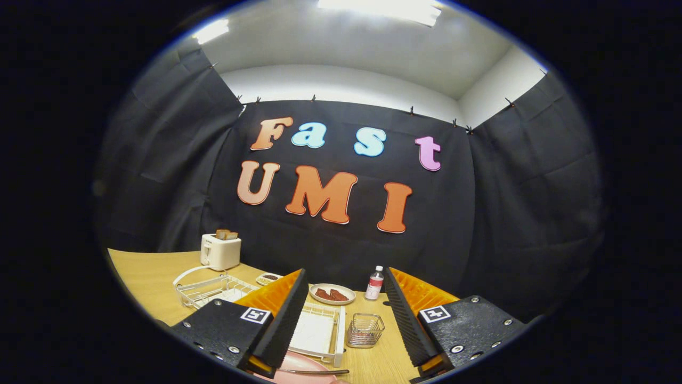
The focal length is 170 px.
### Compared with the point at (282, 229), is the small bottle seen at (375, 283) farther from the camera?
No

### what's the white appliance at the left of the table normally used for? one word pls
Toasting

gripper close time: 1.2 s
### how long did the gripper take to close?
1.2 s

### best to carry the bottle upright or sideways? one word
Upright

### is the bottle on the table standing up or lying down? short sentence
The bottle is standing upright.

